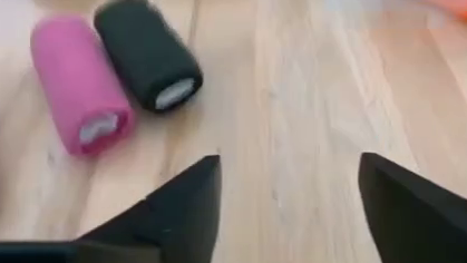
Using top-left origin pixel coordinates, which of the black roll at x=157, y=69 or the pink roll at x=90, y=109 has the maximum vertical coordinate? the pink roll
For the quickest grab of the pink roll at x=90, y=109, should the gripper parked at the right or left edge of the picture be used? left
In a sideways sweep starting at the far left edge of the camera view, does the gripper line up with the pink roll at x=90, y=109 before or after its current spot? before
